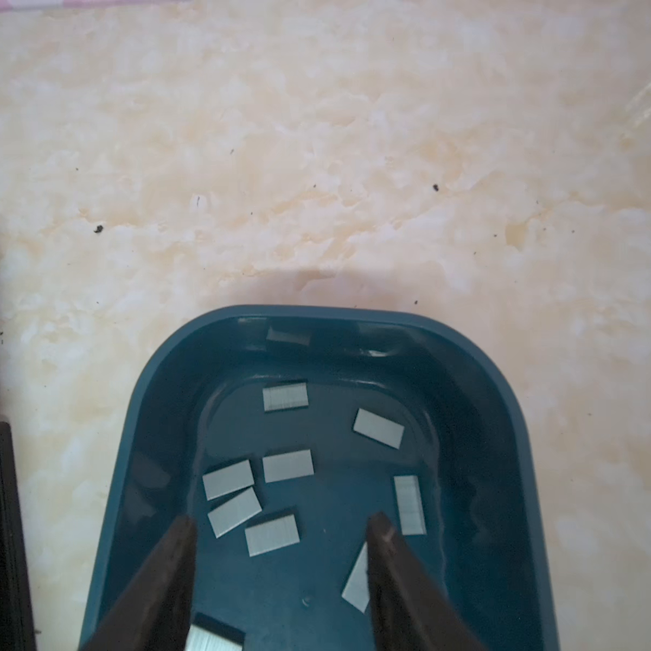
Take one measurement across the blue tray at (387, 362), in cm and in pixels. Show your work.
True span ≈ 16.4 cm
Edges: (113, 478), (534, 478)
Apparent span = 534 - 113 = 421 px
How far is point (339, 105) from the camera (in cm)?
29.1
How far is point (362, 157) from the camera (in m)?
0.273
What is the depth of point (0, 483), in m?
0.206
